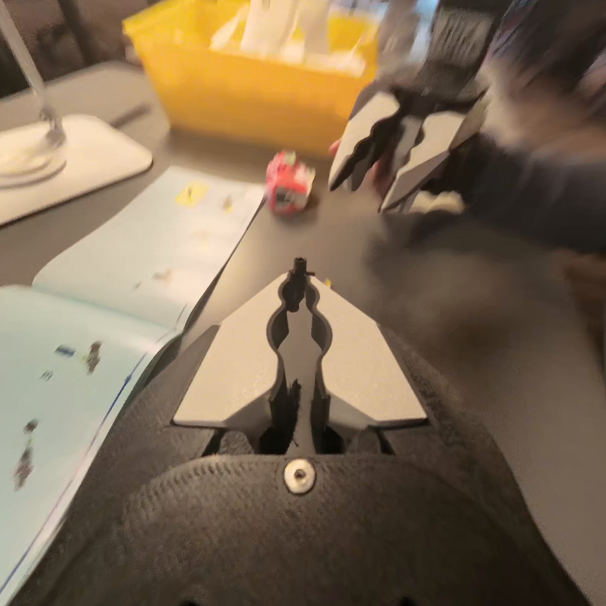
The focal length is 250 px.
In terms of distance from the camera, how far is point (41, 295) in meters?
0.188

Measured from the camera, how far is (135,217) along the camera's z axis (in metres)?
0.254

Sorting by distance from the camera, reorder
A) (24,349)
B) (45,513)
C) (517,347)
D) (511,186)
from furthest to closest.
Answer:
(511,186), (517,347), (24,349), (45,513)

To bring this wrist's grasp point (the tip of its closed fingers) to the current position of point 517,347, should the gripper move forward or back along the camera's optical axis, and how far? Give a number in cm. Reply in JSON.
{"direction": "forward", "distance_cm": 6.5}

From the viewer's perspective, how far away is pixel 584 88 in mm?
3052

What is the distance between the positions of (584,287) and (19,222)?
1.833ft

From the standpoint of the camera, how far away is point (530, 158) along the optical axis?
9.95 inches

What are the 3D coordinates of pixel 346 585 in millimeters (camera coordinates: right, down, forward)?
(7, 42, 38)

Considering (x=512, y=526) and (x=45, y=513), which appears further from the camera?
(x=45, y=513)

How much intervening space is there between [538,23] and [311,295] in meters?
5.205

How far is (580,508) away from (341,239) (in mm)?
259

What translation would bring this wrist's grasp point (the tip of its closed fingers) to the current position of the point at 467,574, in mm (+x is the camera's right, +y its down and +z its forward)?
(25, 57, -113)

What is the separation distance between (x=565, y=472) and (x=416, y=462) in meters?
0.198

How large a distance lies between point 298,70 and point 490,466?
1.209ft

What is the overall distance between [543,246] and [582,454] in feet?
0.727

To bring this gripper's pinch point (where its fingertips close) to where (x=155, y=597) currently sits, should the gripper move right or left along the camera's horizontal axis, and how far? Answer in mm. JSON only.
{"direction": "left", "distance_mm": 22}

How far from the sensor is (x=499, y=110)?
57.9 centimetres

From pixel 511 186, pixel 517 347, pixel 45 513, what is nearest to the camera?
pixel 45 513

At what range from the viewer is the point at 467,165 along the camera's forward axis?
0.266 metres

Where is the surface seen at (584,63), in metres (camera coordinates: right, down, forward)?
(3.214, -2.735, 2.900)

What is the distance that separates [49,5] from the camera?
2.645 metres

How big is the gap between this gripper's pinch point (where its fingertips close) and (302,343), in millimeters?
65

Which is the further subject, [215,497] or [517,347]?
[517,347]

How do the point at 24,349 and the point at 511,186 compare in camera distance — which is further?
the point at 511,186

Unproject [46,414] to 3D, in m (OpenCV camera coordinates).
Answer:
(-0.146, 0.064, 0.145)

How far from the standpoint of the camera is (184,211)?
267mm

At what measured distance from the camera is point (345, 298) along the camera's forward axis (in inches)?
8.94
